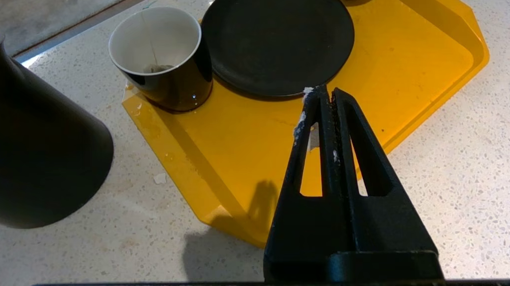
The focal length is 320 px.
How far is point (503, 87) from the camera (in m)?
0.414
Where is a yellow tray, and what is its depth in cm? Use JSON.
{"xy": [428, 52], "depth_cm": 43.9}
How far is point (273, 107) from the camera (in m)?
0.392
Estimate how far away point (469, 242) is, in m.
0.323
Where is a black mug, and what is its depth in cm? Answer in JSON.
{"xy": [157, 57], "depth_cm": 37.9}
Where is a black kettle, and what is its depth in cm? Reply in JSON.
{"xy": [30, 141], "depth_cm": 26.3}
